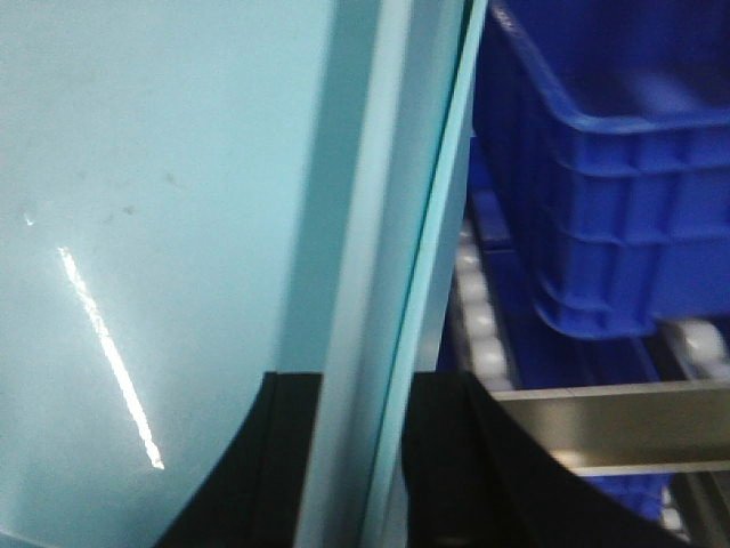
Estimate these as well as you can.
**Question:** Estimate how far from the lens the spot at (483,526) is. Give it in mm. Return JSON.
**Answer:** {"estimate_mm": 73}

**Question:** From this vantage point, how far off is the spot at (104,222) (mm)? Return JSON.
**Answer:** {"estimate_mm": 214}

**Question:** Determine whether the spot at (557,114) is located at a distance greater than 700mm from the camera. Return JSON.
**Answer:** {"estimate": false}

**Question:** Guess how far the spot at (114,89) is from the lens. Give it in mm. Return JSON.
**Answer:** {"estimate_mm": 212}

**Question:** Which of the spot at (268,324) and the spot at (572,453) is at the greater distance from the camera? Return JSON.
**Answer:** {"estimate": "spot at (572,453)"}

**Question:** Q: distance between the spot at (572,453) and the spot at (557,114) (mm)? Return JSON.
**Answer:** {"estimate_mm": 243}

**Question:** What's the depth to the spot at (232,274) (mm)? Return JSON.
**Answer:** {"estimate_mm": 209}

